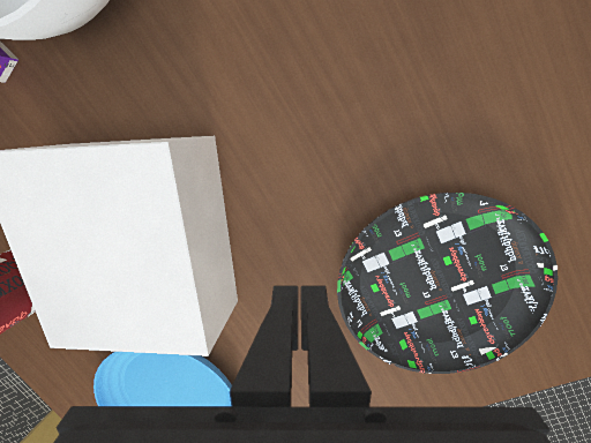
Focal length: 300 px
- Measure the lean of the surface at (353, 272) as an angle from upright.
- 62°
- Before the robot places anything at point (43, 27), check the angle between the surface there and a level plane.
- 85°
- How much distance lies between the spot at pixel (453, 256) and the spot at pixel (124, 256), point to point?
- 8.8 inches
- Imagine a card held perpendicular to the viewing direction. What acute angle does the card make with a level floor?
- 20°
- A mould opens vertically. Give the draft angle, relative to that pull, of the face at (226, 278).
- 0°
